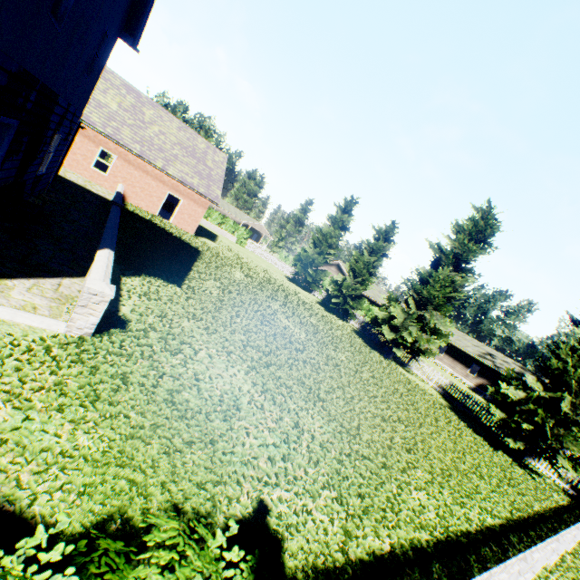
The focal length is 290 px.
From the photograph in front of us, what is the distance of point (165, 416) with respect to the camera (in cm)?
457

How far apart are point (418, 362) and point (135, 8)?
86.7 ft

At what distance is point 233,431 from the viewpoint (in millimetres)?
5184

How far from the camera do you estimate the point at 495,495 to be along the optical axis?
952 centimetres

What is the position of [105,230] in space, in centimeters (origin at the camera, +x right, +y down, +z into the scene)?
(-564, -182, 888)

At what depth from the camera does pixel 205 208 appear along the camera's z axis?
24.4 metres

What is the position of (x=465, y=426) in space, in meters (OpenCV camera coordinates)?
(9.78, 7.61, 16.17)

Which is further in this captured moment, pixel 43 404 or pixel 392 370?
pixel 392 370

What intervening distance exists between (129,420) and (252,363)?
13.8ft

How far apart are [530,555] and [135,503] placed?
5.70 meters

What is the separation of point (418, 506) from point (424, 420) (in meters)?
7.04

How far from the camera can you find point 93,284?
16.2 feet

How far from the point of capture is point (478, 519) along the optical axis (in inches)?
284

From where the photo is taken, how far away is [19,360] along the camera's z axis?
399cm

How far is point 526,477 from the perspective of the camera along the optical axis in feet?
45.5

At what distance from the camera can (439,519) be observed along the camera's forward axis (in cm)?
625

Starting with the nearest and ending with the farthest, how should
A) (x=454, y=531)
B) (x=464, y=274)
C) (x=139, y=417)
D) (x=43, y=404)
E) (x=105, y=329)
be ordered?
(x=43, y=404) → (x=139, y=417) → (x=105, y=329) → (x=454, y=531) → (x=464, y=274)

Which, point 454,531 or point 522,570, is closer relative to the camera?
point 522,570

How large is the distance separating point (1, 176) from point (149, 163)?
16.4 meters

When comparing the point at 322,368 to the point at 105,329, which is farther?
the point at 322,368

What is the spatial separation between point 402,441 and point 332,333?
10.3m

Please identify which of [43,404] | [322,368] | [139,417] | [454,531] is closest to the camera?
[43,404]

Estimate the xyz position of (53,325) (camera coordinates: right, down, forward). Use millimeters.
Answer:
(-4016, 609, 4934)
